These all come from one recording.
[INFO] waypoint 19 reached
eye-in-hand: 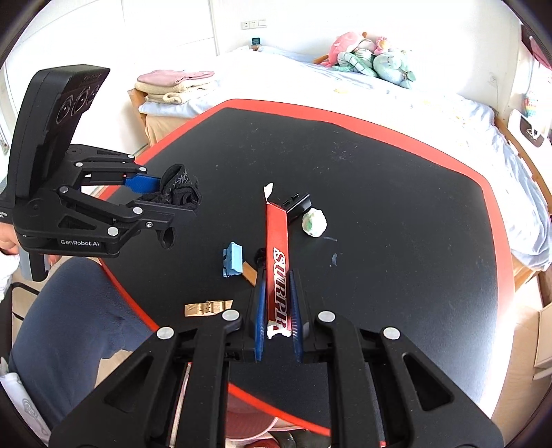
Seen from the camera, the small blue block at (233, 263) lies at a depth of 202 mm.
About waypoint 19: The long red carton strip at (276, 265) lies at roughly 124 mm from the camera.
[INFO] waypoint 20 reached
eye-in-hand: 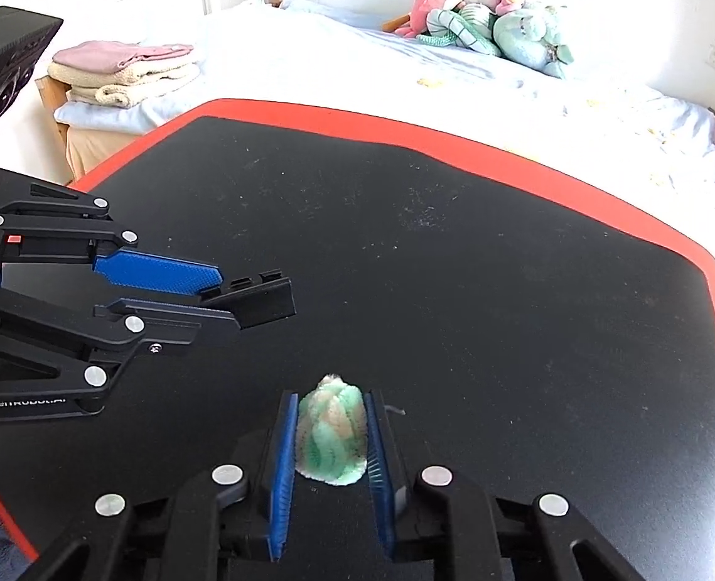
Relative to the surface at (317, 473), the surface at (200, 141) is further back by 300 mm.
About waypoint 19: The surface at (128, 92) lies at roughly 726 mm from the camera.
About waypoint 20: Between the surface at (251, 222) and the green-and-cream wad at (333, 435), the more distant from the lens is the surface at (251, 222).
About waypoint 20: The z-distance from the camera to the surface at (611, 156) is 595 mm.
